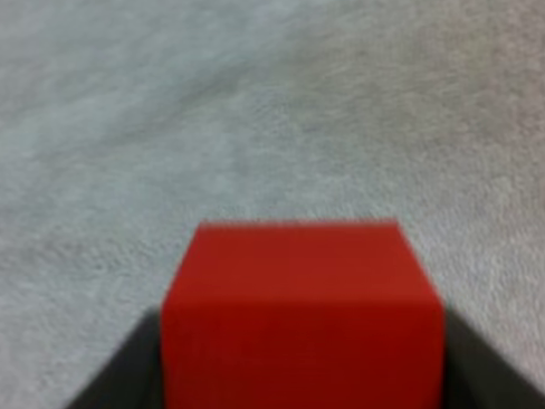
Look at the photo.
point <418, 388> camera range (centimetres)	10
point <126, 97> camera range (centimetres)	28
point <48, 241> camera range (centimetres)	29
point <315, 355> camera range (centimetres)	10
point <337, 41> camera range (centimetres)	27
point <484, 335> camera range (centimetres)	27
